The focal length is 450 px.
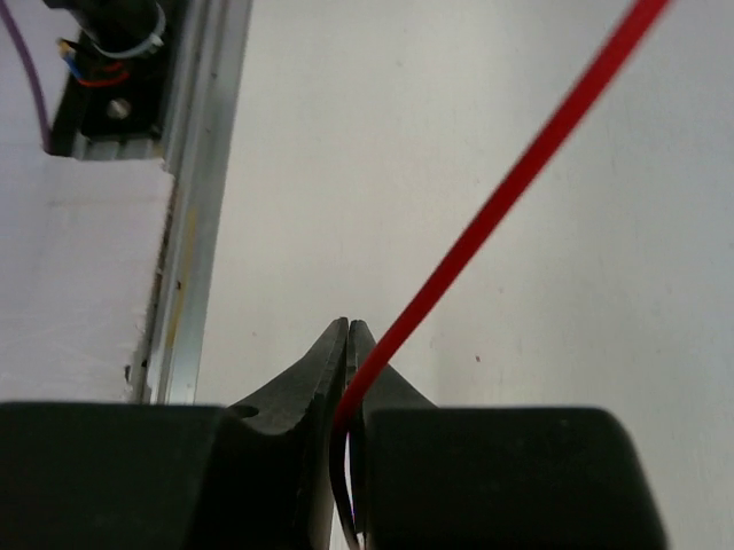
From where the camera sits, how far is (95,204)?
0.352 m

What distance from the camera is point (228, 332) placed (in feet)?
1.002

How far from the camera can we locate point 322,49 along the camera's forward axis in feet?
1.219

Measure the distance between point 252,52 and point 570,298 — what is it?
321 millimetres

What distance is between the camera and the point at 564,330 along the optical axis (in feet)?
0.914

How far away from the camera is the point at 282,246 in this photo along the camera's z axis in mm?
321

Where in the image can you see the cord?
(494, 218)

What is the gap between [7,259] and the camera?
346 mm

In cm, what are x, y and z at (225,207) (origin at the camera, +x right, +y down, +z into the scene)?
(-10.7, -5.5, 33.6)

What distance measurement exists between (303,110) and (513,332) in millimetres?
232

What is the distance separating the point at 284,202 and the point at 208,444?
312mm

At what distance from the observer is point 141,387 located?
304 mm

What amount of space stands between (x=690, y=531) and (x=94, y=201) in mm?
452

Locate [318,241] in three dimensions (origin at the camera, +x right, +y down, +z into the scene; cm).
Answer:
(-3.5, -2.9, 31.8)

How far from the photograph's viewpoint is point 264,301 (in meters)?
0.309

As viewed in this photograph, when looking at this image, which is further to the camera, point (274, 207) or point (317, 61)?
point (317, 61)

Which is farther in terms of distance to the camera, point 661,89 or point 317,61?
point 317,61

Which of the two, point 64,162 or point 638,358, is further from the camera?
point 64,162
